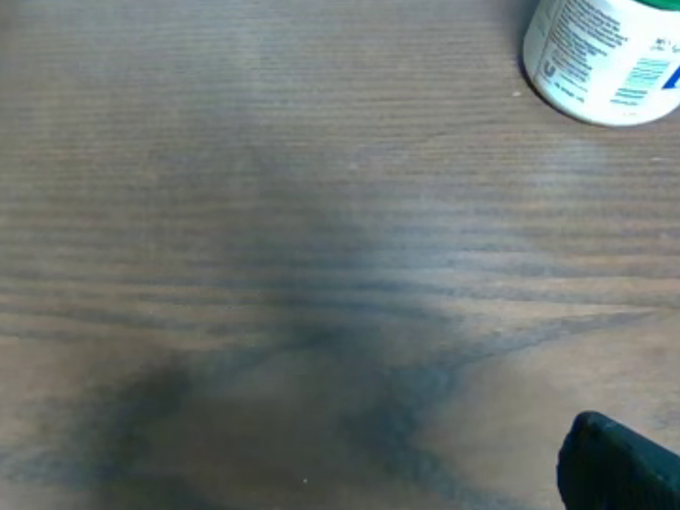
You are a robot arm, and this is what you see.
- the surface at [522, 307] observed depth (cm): 22.2
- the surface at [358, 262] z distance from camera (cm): 22.4
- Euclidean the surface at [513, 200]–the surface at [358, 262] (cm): 6.5
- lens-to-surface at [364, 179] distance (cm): 23.9
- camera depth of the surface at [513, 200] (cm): 24.0
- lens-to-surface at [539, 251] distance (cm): 23.2
